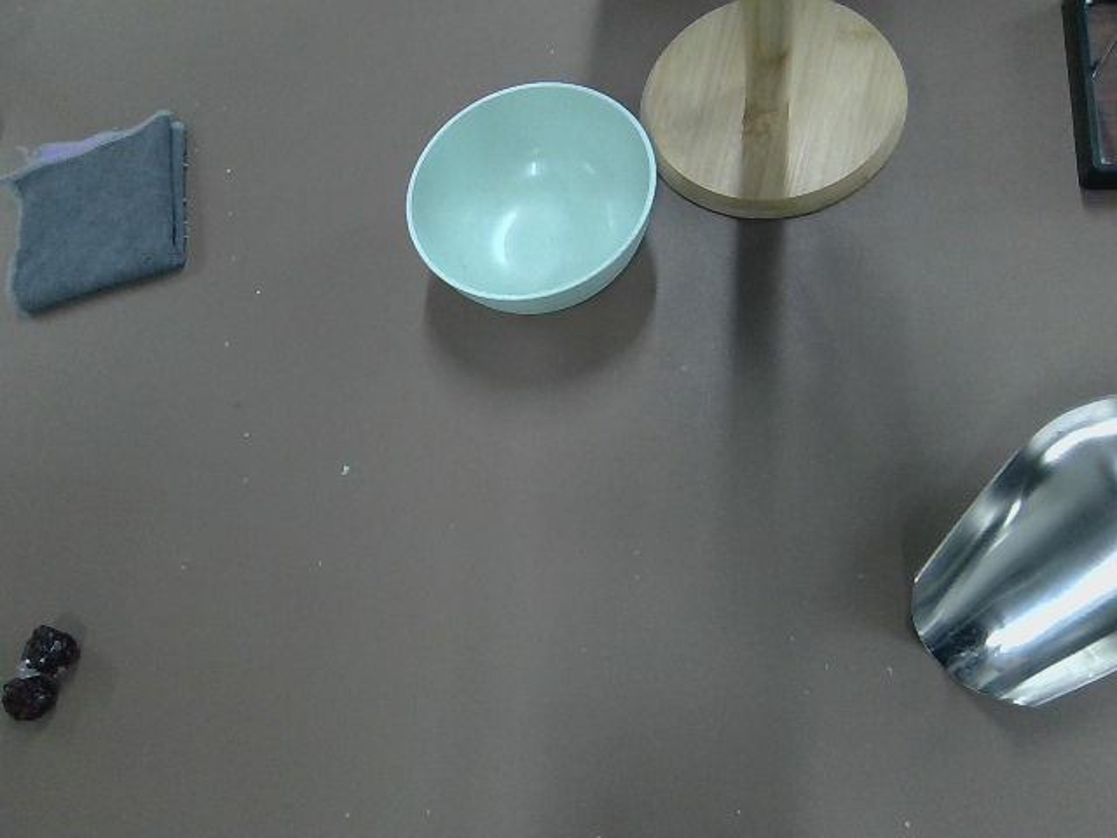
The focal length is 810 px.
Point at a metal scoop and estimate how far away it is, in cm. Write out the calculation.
Pixel: (1014, 597)
Endpoints: (1014, 454), (1014, 702)
Size in the image = 702 - 454 = 248 px
True size ≈ 10.4 cm
Depth = focal length · true size / size in the image = 810 · 10.4 / 248 = 34.0 cm
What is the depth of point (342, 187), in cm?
51.9
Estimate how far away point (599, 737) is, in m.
0.38
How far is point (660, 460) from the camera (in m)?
0.42
